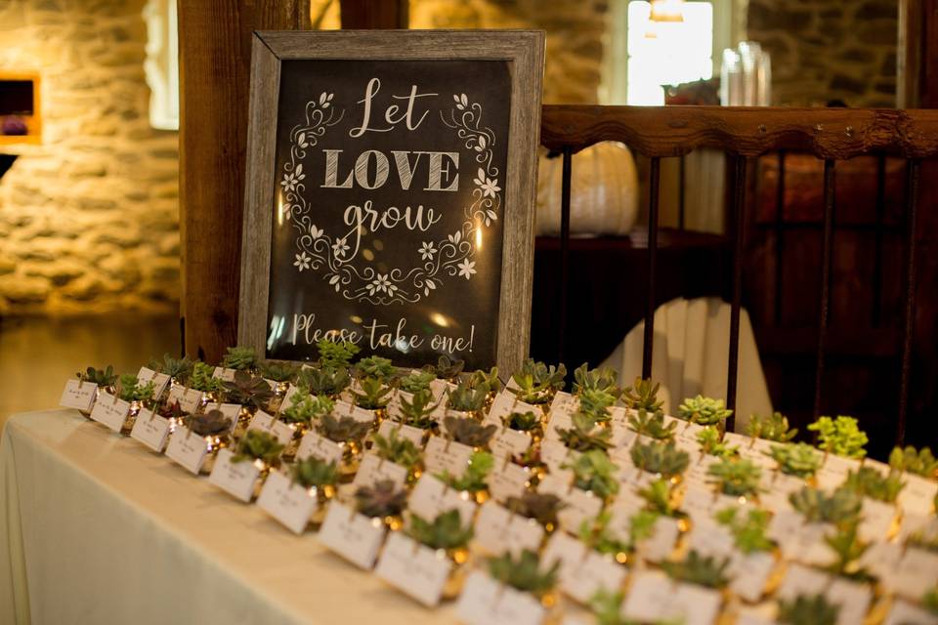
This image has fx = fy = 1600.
Of the white escort card seen at (413,568) and the rustic wooden picture frame seen at (405,51), which one is farther from the camera?
(A) the rustic wooden picture frame (B) the white escort card
Answer: (A) the rustic wooden picture frame
Of the handwritten name card seen at (352,535) and the white pumpkin, which one is farther from the camera?
(A) the white pumpkin (B) the handwritten name card
Answer: (A) the white pumpkin
Of point (525,523) and point (918,38), which one is farther from the camera?
(A) point (918,38) (B) point (525,523)
Answer: (A) point (918,38)
Of point (688,346) and point (189,12), which one is farther from the camera?
(A) point (189,12) (B) point (688,346)
Answer: (B) point (688,346)
